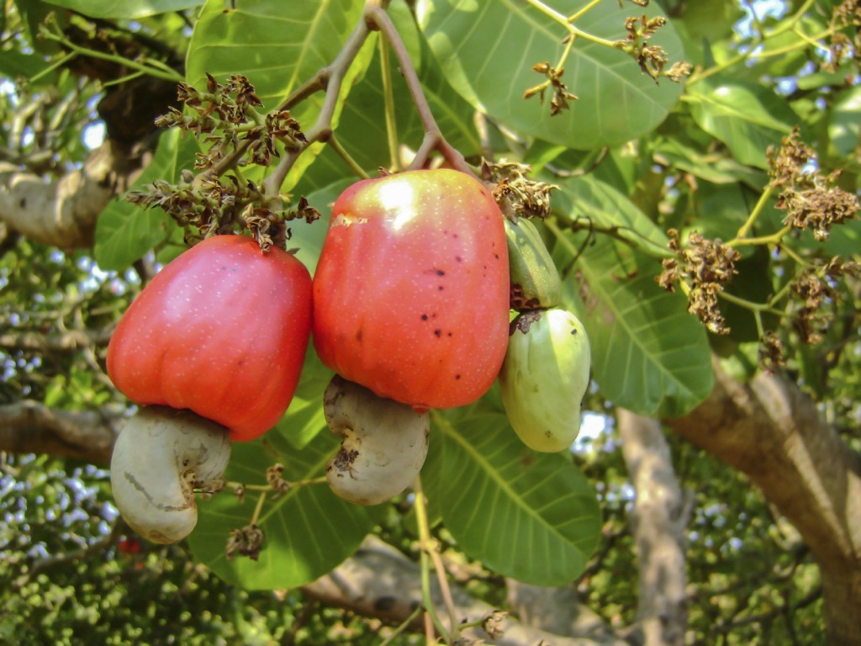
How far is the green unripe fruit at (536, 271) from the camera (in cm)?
25.9
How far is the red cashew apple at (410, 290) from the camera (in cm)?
22.8
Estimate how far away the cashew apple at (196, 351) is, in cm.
22.8
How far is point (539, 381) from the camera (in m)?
0.250
